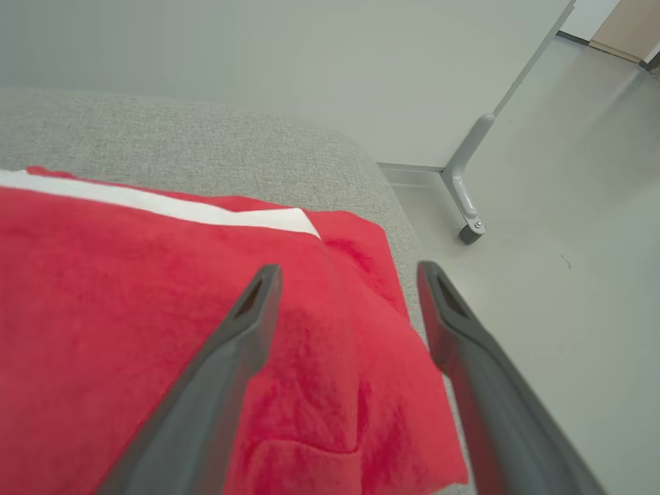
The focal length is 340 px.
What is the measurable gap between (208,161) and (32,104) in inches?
5.06

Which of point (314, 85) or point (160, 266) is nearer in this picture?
point (160, 266)

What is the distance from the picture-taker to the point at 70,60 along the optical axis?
488 mm

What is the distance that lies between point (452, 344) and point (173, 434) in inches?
2.36

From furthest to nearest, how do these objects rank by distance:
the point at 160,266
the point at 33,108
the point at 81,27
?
the point at 81,27 → the point at 33,108 → the point at 160,266

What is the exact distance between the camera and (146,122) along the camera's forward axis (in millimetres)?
260

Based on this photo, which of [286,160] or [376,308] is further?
[286,160]

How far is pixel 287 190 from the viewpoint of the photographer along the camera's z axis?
259mm

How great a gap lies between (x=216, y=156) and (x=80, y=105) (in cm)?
10.8

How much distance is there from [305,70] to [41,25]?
14.82 inches

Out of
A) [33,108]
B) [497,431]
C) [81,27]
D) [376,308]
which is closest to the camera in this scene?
[497,431]

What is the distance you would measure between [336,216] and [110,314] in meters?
0.145

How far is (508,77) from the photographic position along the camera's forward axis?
2.201ft

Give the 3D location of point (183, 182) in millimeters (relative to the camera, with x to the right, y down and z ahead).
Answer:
(-98, -44, 229)

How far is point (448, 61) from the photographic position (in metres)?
0.618

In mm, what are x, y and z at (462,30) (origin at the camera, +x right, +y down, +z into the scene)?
(229, -376, 576)

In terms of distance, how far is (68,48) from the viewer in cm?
47.7

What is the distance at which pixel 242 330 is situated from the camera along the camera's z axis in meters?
0.083

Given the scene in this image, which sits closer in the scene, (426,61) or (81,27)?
(81,27)

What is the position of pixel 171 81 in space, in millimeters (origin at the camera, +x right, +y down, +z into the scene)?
(-255, -269, 546)

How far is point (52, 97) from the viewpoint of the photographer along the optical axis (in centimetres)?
24.9

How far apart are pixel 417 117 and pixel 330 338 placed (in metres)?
0.670

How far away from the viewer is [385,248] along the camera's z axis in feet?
0.755
